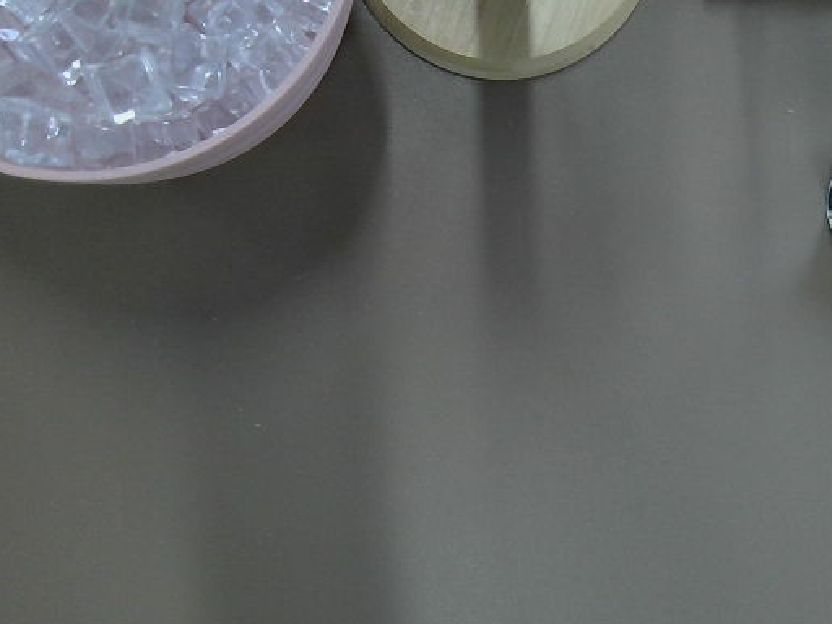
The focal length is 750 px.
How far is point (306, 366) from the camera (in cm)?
36.1
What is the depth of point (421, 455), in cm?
36.2
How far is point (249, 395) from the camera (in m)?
0.36
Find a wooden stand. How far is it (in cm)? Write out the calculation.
Location: (483, 8)
Edges: (374, 11), (631, 11)
Apparent span = 631 − 374 = 257 px
Real span ≈ 12.4 cm
Distance = focal length × real span / apparent span = 750 × 12.4 / 257 = 36.2 cm
